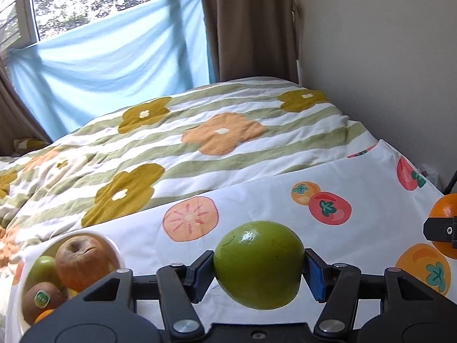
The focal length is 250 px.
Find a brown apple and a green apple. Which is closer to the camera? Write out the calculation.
Brown apple: at (81, 258), depth ≈ 21.6 cm
Green apple: at (258, 264), depth ≈ 12.1 cm
Depths: 12.1 < 21.6
Answer: green apple
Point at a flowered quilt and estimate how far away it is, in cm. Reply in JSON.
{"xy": [197, 128], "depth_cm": 87.3}
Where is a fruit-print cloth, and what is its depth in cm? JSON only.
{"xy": [363, 181], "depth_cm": 36.7}
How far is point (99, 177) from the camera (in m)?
0.74
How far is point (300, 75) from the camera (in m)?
1.35
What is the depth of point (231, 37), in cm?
114.4
